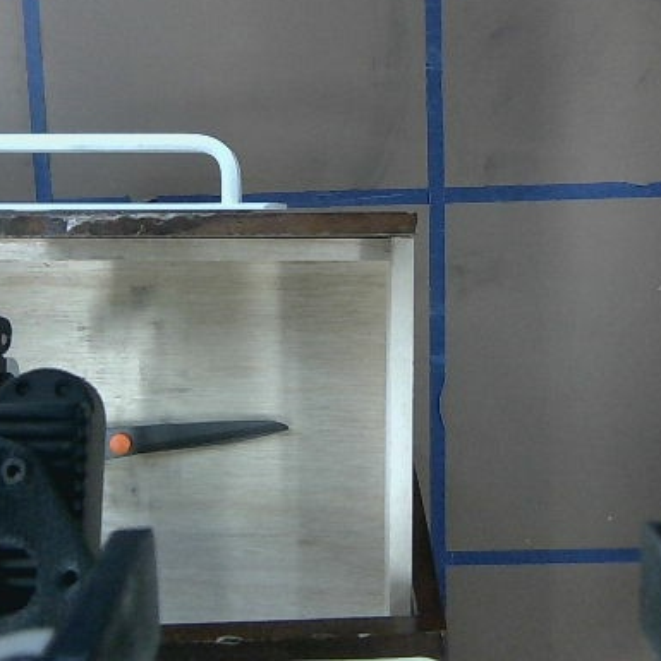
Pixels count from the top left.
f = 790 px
How far is the blade @ [145, 438] beyond where the jaws currently end, along the gripper axis?
A. 11.8 centimeters
B. 22.6 centimeters
C. 3.2 centimeters
D. 6.2 centimeters
Answer: B
Estimate how far the blade @ [145, 438] sits to the left or right of the gripper tips.
A. right: 10.5 centimeters
B. left: 10.5 centimeters
Answer: B
